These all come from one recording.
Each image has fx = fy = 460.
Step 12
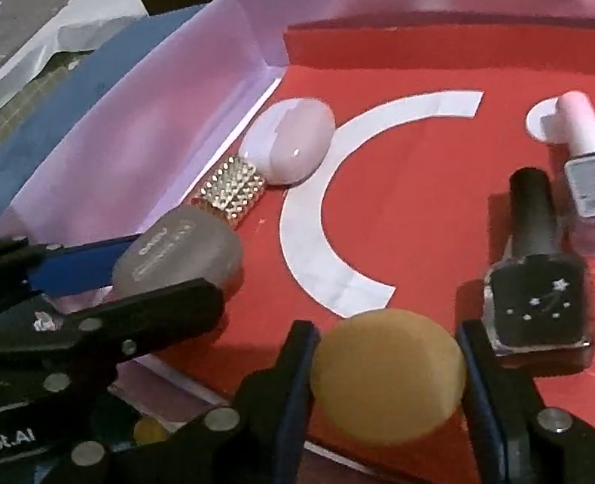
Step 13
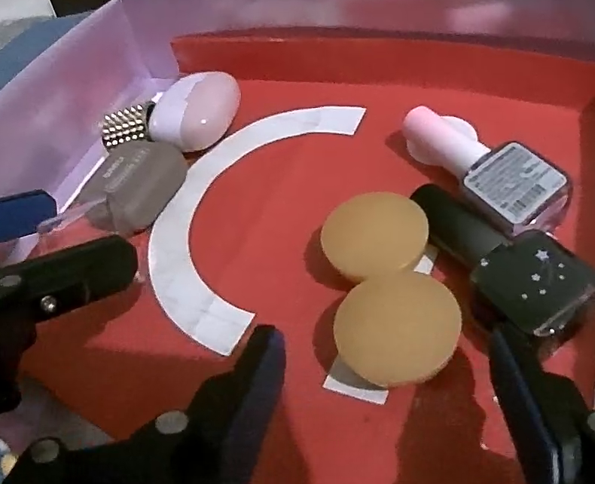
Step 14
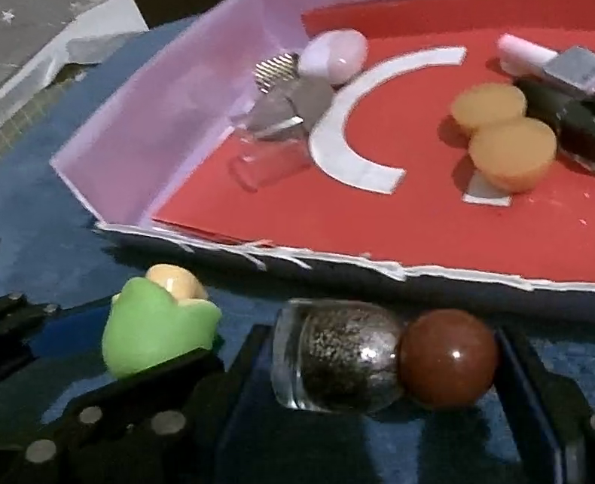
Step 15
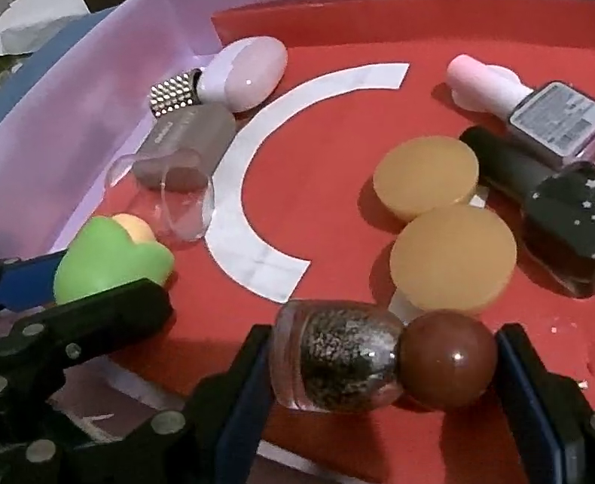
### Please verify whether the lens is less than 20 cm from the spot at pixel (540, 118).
Yep

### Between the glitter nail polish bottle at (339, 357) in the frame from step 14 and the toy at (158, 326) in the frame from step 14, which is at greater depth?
toy

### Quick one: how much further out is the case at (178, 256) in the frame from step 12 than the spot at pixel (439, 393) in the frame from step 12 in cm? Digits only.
6.4

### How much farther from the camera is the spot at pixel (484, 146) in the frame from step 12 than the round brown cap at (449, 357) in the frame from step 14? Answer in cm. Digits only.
9.6

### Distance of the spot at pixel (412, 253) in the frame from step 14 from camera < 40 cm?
Yep

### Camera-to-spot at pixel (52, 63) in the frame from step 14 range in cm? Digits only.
74.3

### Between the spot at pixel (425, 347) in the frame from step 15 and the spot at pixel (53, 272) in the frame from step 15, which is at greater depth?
spot at pixel (53, 272) in the frame from step 15

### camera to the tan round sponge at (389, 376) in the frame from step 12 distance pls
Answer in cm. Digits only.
10.4

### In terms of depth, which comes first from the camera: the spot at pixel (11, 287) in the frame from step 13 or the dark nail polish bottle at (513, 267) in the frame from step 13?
spot at pixel (11, 287) in the frame from step 13

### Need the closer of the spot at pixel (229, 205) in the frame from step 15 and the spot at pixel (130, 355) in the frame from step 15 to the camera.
spot at pixel (130, 355) in the frame from step 15

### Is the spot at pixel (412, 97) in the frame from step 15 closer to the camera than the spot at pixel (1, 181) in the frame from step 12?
Yep

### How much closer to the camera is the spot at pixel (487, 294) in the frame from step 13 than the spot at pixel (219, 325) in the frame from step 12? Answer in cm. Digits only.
6.4

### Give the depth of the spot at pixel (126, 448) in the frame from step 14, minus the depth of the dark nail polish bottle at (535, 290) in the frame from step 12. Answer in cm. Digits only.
-5.0

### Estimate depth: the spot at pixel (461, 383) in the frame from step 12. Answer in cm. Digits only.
9.9

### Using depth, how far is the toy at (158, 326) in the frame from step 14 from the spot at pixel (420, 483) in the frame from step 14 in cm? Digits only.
9.8

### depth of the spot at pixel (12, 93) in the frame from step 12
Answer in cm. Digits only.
67.4

